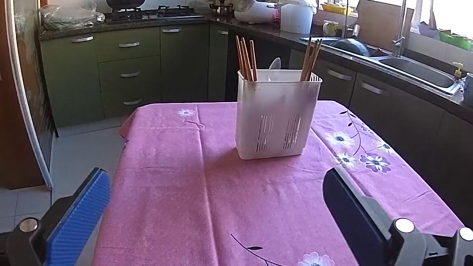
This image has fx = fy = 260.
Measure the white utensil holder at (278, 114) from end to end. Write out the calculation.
Real span: about 16.2 cm
Edges: (277, 156), (279, 70)
Span in the image = sqrt((279 - 277)^2 + (156 - 70)^2) = 86 px
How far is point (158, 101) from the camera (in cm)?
202.5
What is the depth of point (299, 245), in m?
0.29
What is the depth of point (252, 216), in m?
0.35
